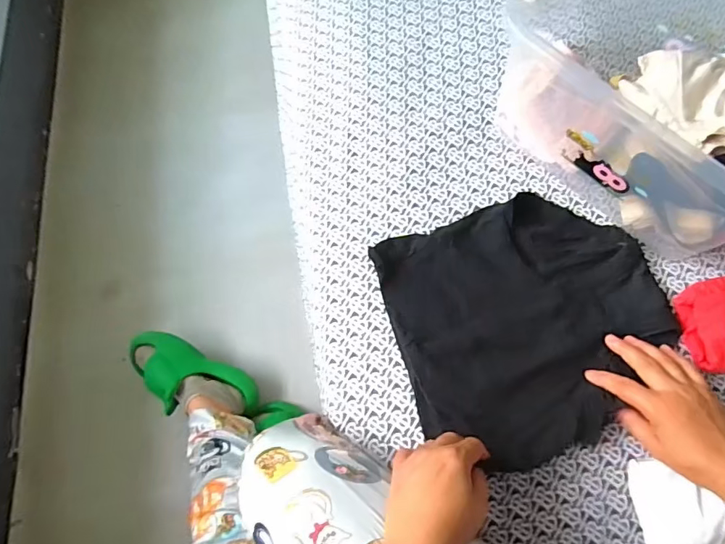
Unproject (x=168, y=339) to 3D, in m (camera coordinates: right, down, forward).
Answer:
(-0.349, 0.122, 0.921)

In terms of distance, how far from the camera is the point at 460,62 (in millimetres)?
636

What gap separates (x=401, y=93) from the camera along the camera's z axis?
0.63 m

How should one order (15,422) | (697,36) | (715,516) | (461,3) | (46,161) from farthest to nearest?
(46,161) > (15,422) > (461,3) > (697,36) > (715,516)

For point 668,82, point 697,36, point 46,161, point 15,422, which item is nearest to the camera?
point 668,82

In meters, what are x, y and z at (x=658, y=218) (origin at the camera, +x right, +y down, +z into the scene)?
(0.319, -0.057, 0.503)

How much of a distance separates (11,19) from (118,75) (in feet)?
0.75

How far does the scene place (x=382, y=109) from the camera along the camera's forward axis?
62.3cm

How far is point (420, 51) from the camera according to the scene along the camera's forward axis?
64.7 centimetres

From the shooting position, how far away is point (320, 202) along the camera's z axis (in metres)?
0.60

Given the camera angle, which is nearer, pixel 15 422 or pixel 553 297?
pixel 553 297

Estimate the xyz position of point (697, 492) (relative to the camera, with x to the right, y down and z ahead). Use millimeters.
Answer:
(313, 206, 433)

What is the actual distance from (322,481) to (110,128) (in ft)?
3.83

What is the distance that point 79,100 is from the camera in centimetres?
130.9

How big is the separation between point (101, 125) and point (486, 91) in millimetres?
1053

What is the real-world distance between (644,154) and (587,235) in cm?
10.4

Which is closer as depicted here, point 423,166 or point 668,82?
point 668,82

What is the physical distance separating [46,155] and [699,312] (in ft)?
4.44

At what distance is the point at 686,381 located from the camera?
44.7 cm

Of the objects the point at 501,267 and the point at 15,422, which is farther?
the point at 15,422

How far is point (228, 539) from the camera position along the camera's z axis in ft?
1.98

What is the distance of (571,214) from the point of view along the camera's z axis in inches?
21.87

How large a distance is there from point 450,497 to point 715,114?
440 mm
